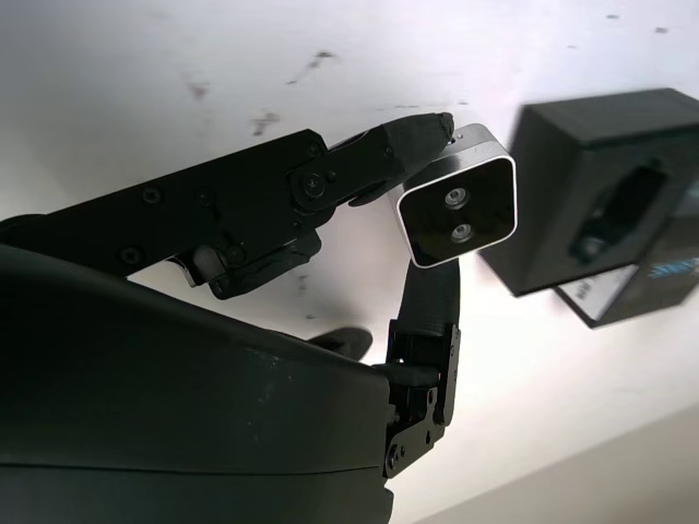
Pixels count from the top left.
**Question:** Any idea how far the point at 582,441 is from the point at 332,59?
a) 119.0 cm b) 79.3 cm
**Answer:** b)

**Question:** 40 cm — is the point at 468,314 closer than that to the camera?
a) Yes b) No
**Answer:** a)

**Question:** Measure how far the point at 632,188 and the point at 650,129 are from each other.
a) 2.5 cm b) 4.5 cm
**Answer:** b)

